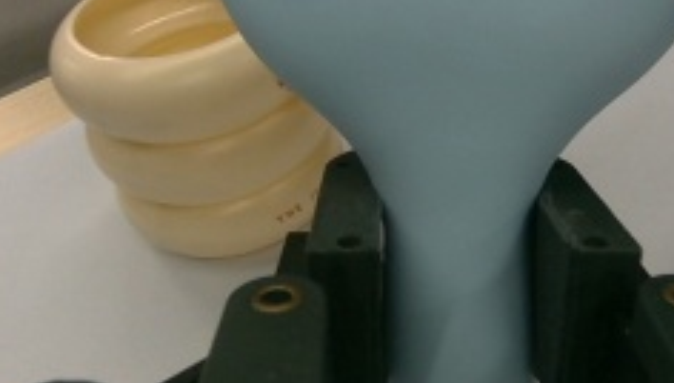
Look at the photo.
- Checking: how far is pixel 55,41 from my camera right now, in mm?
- 237 mm
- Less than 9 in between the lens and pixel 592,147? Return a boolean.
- false
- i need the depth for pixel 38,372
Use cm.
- 25.6 cm
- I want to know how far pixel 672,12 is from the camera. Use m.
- 0.068 m
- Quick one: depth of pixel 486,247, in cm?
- 7.9 cm
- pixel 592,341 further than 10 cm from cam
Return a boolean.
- false
